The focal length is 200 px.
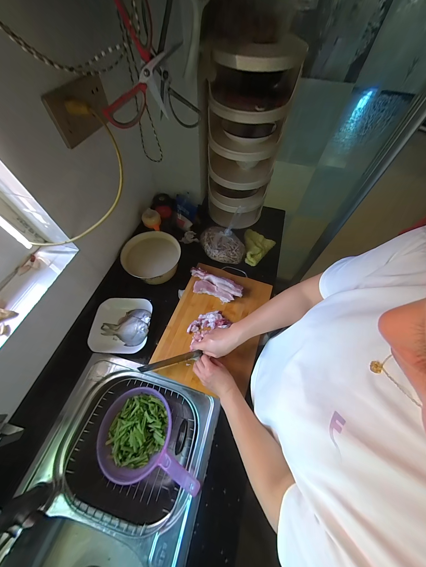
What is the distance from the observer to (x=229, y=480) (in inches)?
18.77

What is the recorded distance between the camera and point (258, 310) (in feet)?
1.588

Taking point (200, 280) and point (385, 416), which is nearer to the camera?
point (385, 416)

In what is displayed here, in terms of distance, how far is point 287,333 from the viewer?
1.309 feet

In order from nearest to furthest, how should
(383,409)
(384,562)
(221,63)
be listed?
(384,562)
(383,409)
(221,63)

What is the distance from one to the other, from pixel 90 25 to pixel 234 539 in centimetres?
116.3

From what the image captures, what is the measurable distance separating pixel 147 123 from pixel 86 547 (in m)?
1.141

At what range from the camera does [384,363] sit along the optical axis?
0.215 m

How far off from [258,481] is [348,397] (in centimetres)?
25.0

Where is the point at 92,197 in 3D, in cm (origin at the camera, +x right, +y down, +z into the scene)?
(-37.6, -26.8, 62.6)

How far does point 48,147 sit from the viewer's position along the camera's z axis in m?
0.519

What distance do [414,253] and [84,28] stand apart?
766 millimetres

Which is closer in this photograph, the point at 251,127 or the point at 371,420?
the point at 371,420

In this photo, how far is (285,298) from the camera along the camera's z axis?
44.7 cm

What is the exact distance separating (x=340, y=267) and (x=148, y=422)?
634 millimetres

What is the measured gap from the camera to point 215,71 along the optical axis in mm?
558

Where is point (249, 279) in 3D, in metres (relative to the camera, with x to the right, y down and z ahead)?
(0.133, -0.015, 0.727)

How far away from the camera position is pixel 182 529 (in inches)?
17.50

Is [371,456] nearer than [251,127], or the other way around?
[371,456]

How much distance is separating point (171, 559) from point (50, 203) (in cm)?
92.0

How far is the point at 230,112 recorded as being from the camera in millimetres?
577

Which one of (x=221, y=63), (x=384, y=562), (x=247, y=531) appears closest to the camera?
(x=384, y=562)

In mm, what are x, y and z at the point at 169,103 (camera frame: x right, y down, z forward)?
(-98, -406, 453)
